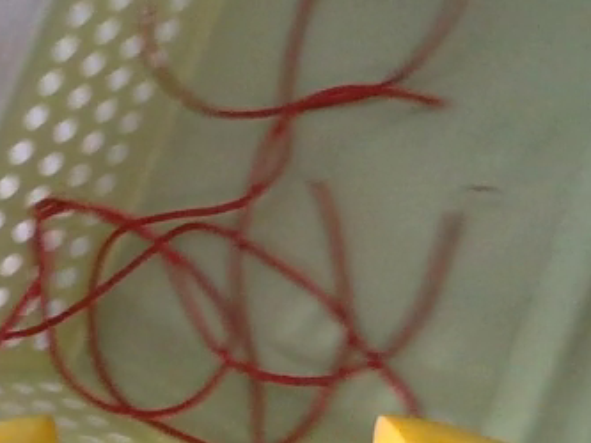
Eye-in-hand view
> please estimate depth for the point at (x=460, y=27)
It's about 26.5 centimetres away.
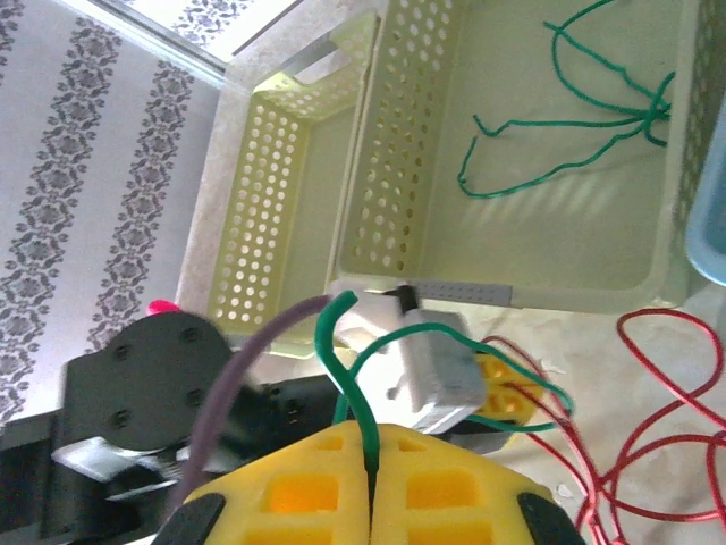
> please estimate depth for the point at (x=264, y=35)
It's about 73.8 centimetres away.
